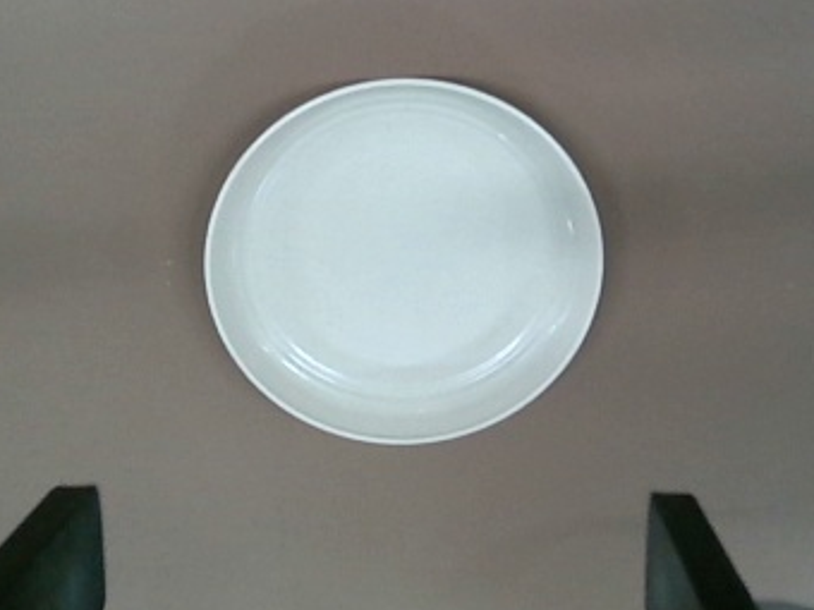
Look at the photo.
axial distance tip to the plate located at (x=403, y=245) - 12.4 inches.
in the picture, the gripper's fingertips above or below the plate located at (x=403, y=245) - Below.
